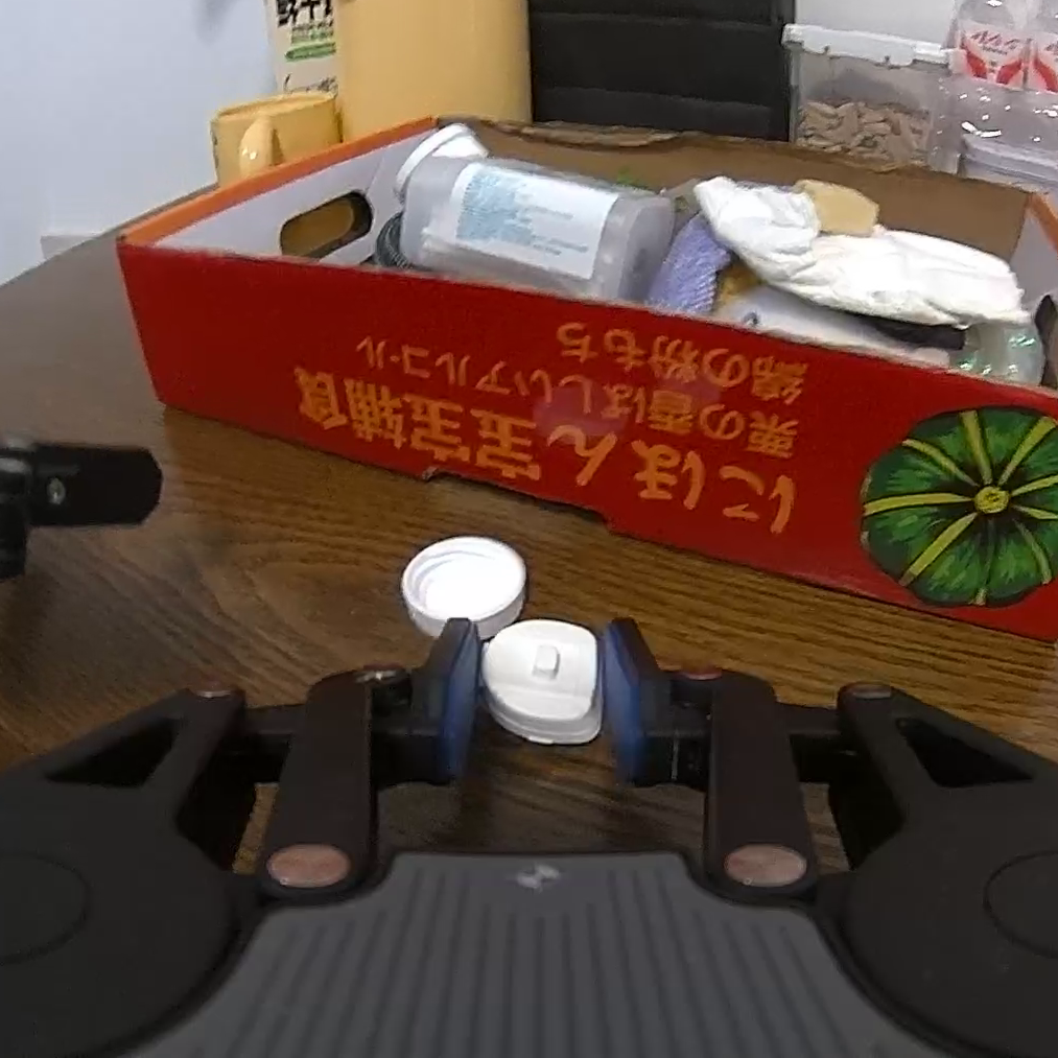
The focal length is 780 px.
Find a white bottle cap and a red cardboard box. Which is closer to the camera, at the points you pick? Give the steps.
White bottle cap: at (461, 579), depth: about 19.0 cm
Red cardboard box: at (890, 480), depth: about 16.6 cm
Compare the depths: 16.6 < 19.0
Answer: red cardboard box
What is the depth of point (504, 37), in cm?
47.0
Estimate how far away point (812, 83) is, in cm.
47.1
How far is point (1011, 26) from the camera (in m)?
0.45
